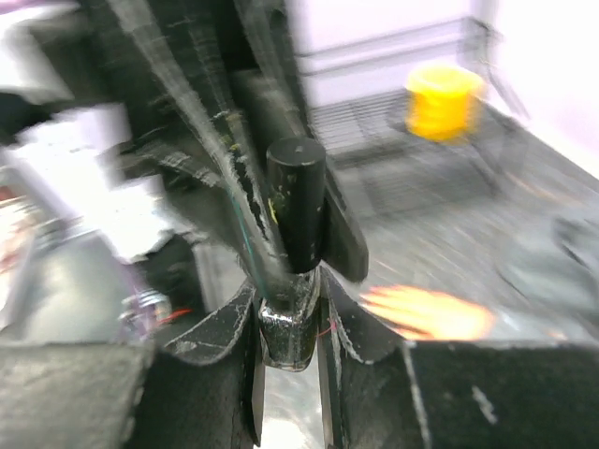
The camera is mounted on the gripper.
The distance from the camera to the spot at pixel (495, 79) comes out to 84.7 centimetres.
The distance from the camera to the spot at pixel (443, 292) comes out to 56.3 centimetres.
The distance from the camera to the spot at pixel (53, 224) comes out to 77.7 centimetres.
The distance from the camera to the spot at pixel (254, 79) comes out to 11.2 centimetres.
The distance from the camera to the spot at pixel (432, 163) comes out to 76.0 centimetres.
